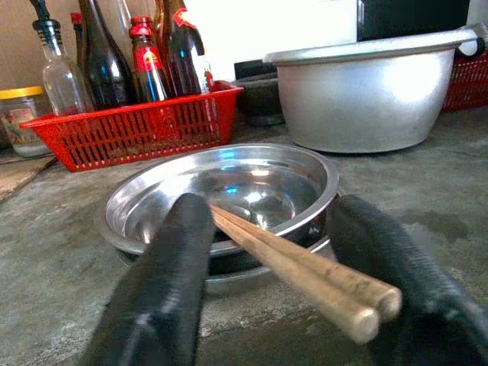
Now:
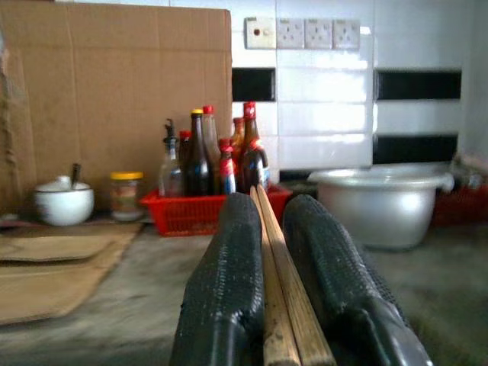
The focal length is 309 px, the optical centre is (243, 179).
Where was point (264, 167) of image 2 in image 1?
[200, 54]
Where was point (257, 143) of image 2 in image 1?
[183, 18]
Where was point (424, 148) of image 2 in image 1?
[425, 10]
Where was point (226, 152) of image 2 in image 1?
[139, 37]
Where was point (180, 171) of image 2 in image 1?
[73, 73]
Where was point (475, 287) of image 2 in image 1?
out of view
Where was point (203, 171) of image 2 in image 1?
[114, 72]
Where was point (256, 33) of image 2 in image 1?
out of view
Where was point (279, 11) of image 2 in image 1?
out of view
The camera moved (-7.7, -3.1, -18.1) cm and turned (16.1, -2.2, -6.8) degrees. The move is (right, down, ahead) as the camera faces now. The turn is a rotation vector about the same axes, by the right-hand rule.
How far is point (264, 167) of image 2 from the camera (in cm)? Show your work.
Same point in image 1: (200, 54)
Lens distortion: small
Corrected for the turn = (200, 54) rotated by (-16.1, 2.2, 6.8) degrees = (224, 144)
Disparity in x = 224 − 264 = -40 px
Pixels from centre = 224 − 243 = -19 px
Depth = (focal length × move right − pixels from centre × move ahead) ÷ disparity = (309 × (-7.7) − (-19) × (-18.1)) ÷ (-40) = (-2379.3 − 343.9) ÷ (-40) = -2723.2 ÷ (-40) = 68.1 cm
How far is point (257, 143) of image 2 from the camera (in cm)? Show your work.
Same point in image 1: (183, 18)
Lens distortion: small
Corrected for the turn = (183, 18) rotated by (-16.1, 2.2, 6.8) degrees = (213, 112)
Disparity in x = 213 − 257 = -44 px
Pixels from centre = 213 − 243 = -30 px
Depth = (focal length × move right − pixels from centre × move ahead) ÷ disparity = (309 × (-7.7) − (-30) × (-18.1)) ÷ (-44) = (-2379.3 − 543) ÷ (-44) = -2922.3 ÷ (-44) = 66.4 cm
